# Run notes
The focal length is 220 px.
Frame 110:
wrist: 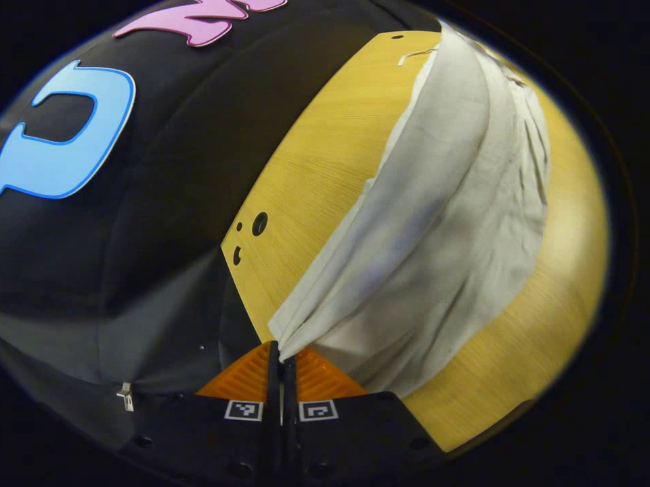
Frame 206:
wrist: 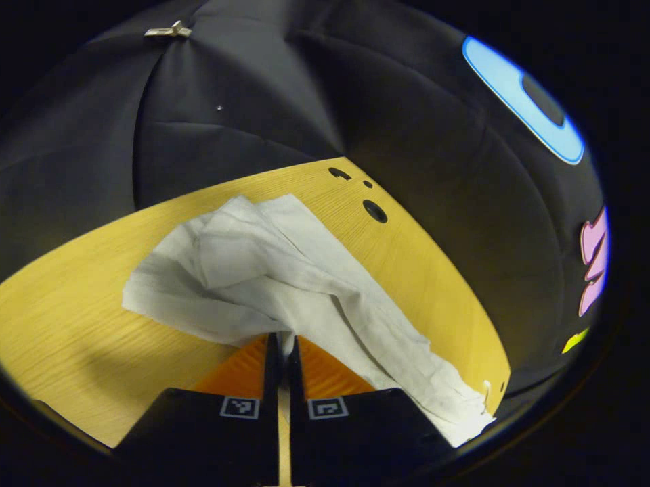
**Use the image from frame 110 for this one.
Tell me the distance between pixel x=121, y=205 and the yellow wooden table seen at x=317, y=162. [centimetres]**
about 37.5 centimeters

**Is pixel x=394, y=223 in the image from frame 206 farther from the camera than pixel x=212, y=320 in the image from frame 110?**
no

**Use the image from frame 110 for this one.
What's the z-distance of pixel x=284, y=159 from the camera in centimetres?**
about 44.8 centimeters

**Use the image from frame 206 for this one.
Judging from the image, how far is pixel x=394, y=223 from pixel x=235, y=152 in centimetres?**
about 38.3 centimeters

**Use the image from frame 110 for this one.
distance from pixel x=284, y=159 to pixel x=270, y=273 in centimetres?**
about 29.1 centimeters

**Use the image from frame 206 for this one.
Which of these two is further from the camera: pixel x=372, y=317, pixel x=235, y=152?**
pixel x=235, y=152

